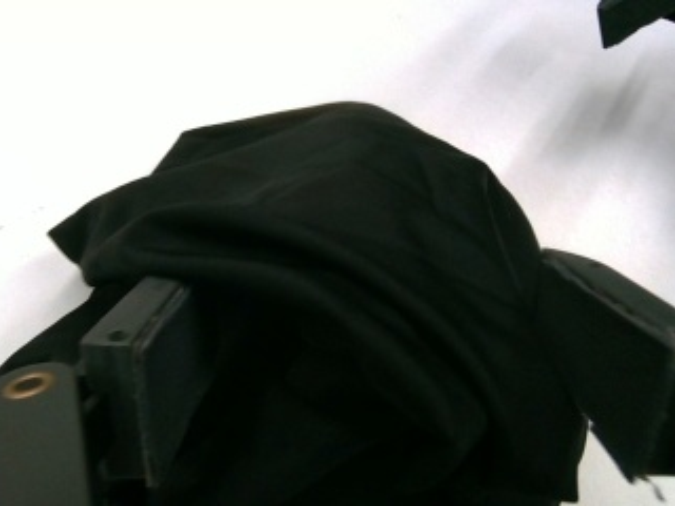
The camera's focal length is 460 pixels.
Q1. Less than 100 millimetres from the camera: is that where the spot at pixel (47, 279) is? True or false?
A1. false

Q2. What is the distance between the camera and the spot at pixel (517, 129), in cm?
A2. about 27.2 centimetres

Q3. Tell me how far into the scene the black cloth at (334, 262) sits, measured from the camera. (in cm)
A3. about 9.0 centimetres

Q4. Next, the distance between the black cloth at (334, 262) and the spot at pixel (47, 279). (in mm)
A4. about 154 millimetres

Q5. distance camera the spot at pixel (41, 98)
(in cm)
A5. about 24.6 centimetres

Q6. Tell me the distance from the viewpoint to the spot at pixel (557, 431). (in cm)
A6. about 9.2 centimetres

